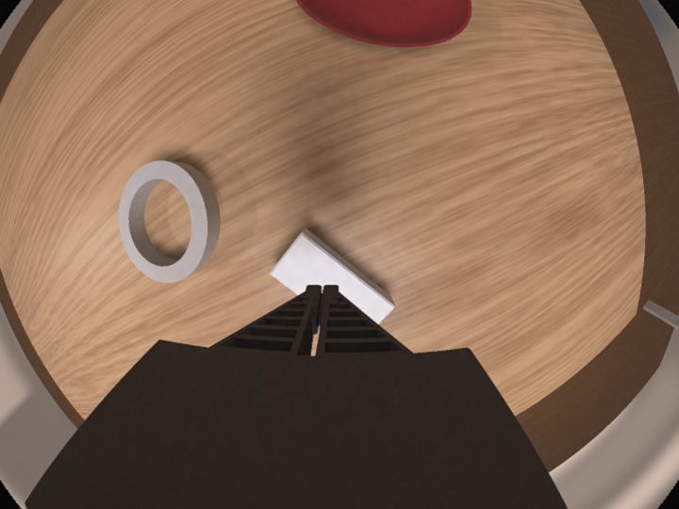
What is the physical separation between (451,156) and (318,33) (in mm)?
157

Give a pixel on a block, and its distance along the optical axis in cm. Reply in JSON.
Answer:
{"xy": [330, 270], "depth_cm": 18.7}

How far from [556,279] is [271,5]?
0.415 metres

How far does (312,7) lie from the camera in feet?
0.436

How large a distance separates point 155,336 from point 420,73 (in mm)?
383

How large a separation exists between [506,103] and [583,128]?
12.9 centimetres

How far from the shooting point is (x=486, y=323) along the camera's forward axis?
0.229 metres

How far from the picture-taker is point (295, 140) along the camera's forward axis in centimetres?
18.4

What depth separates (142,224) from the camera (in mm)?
195

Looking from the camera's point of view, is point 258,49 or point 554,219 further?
point 554,219

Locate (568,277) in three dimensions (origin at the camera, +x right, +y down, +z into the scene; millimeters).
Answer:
(277, 28, 218)

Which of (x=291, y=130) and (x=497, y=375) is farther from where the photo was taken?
(x=497, y=375)

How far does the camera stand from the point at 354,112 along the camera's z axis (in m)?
0.178

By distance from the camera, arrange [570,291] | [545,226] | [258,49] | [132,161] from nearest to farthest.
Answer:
[258,49] → [132,161] → [545,226] → [570,291]

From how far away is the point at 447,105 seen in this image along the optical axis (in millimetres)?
175

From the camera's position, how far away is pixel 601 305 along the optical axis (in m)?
0.232

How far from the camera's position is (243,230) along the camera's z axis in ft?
0.663

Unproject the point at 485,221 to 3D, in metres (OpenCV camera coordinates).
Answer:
(0.131, -0.030, 0.201)
